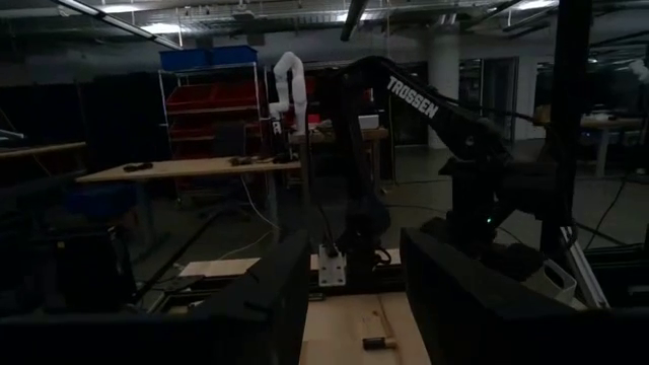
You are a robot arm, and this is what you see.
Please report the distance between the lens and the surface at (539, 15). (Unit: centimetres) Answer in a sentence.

The distance between the lens and the surface at (539, 15) is 475.9 centimetres.

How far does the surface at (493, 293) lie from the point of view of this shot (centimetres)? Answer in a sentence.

Relative to the camera, the surface at (493, 293) sits at a depth of 6.3 centimetres.

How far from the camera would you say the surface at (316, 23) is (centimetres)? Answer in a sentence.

In camera coordinates, the surface at (316, 23) has a depth of 472.0 centimetres.

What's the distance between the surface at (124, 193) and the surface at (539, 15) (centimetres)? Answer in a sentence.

distance from the surface at (124, 193) to the surface at (539, 15) is roughly 587.1 centimetres

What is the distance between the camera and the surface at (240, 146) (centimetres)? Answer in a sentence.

The distance between the lens and the surface at (240, 146) is 349.6 centimetres.

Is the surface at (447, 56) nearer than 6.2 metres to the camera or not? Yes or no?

yes

